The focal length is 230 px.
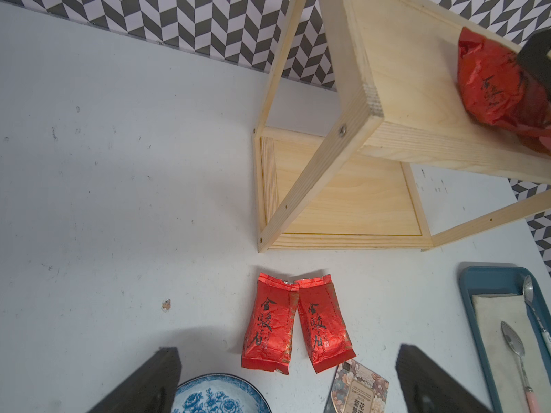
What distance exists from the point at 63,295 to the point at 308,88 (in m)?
0.47

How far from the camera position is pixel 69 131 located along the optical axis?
0.29 metres

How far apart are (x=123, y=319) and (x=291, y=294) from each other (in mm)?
186

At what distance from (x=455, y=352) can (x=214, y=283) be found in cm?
38.8

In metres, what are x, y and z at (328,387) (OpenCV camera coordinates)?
(0.065, 0.211, 0.277)

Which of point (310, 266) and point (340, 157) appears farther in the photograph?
point (310, 266)

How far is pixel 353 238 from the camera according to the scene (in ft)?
1.13

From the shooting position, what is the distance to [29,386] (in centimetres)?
19.6

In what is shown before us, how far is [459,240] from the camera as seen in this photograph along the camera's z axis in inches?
13.83

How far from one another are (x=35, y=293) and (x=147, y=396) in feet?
0.82

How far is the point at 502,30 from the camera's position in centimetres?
45.6

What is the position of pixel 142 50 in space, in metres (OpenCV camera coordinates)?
(-0.208, -0.226, 0.370)

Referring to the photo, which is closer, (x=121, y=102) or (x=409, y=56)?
(x=409, y=56)

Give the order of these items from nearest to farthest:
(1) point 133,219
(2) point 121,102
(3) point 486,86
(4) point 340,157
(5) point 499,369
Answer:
1. (4) point 340,157
2. (3) point 486,86
3. (1) point 133,219
4. (2) point 121,102
5. (5) point 499,369

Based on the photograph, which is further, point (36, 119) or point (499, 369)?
point (499, 369)

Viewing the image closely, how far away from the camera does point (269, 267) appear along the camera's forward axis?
30.9cm

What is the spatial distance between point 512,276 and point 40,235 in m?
0.77

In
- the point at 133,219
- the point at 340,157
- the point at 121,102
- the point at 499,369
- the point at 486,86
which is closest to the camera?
the point at 340,157

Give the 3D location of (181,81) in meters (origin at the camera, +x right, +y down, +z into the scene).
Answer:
(-0.148, -0.184, 0.373)

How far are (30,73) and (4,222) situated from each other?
0.623 ft

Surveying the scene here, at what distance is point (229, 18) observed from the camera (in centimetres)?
38.3

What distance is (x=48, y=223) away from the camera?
24.6cm

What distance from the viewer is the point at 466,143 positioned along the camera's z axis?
0.547ft
